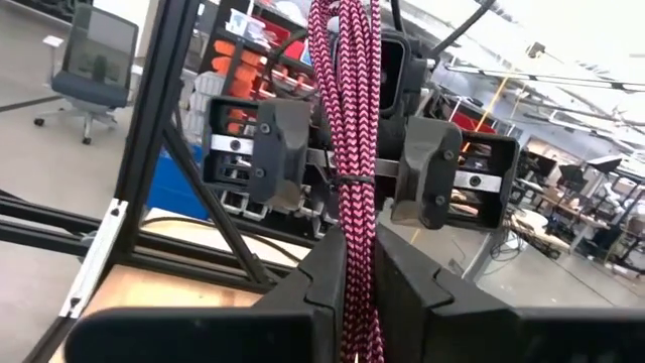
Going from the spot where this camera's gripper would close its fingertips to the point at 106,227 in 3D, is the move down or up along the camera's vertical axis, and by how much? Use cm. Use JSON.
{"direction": "down", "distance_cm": 4.0}

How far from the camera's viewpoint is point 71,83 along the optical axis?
2.408 meters

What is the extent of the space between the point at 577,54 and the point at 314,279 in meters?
5.444

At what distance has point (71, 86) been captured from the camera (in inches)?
94.64

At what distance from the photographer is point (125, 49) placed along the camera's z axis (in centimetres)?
255.0

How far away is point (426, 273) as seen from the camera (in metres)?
0.071

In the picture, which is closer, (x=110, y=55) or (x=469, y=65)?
(x=110, y=55)

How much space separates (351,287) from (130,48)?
10.200 feet

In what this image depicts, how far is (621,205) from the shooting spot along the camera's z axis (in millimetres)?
4306

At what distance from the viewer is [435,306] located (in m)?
0.058

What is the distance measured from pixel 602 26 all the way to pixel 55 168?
5.353m

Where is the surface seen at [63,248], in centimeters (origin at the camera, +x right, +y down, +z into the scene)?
(-36.6, 9.3, 45.2)

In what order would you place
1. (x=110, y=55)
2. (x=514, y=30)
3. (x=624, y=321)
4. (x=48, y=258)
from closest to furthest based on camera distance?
(x=624, y=321)
(x=48, y=258)
(x=110, y=55)
(x=514, y=30)

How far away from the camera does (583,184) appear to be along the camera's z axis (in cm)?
451.8

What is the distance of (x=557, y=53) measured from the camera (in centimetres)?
423.4

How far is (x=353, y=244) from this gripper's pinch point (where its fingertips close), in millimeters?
14

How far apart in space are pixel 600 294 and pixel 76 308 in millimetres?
5475

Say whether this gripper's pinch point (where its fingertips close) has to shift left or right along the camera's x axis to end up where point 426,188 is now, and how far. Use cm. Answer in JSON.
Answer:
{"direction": "right", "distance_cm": 4.6}

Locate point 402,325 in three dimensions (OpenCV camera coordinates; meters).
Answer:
(0.017, 0.031, 0.071)

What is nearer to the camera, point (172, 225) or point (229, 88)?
point (172, 225)

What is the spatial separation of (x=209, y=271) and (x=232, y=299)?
5.9cm

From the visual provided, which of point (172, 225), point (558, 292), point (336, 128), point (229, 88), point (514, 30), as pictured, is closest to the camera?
point (336, 128)

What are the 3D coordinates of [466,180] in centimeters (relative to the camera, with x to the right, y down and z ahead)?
(8.5, -0.1, 19.6)

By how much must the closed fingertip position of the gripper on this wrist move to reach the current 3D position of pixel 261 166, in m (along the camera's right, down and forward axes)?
(-0.047, -0.027, 0.077)

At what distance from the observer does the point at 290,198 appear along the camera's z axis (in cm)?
18.3

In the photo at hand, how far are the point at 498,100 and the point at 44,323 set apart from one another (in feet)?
17.497

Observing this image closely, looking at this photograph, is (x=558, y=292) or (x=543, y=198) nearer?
(x=558, y=292)
